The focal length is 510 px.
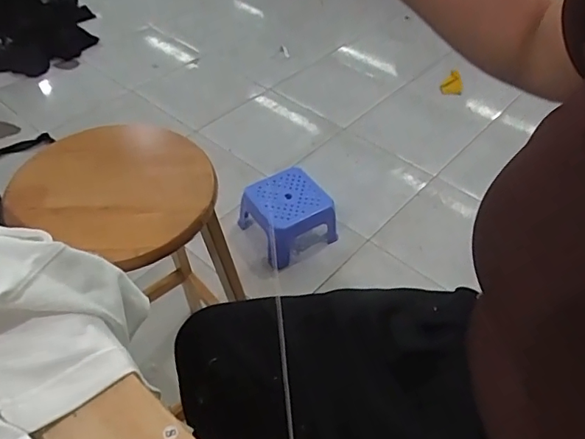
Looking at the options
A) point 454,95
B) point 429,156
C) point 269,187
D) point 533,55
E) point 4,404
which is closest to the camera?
point 4,404

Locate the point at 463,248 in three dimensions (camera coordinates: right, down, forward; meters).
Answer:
(0.509, 0.087, 1.512)

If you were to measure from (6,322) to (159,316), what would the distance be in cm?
87.9

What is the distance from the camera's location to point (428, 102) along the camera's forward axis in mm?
2059

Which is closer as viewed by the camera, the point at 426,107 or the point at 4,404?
the point at 4,404

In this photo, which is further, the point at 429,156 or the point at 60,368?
the point at 429,156

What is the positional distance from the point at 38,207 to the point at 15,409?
0.356 meters

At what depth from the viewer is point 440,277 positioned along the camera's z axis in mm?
1491

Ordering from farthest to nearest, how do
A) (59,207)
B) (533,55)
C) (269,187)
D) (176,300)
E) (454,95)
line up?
(454,95)
(269,187)
(176,300)
(59,207)
(533,55)

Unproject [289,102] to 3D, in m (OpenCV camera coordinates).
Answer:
(-0.011, -0.477, 2.071)

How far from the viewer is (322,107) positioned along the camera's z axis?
6.945 feet

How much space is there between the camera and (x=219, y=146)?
1844 millimetres

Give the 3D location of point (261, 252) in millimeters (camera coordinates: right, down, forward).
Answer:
(-90, 96, 1489)

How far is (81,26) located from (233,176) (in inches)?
50.96

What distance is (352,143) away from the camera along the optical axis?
1.875 m

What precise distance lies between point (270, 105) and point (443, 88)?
0.723 m

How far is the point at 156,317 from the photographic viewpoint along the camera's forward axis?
1.266 meters

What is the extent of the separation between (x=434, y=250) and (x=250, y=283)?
1.839ft

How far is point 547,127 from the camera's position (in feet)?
0.887

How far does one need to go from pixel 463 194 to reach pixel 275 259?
2.169 ft

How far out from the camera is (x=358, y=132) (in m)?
1.896

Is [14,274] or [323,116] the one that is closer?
[14,274]

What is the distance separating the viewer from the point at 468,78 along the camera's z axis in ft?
6.978
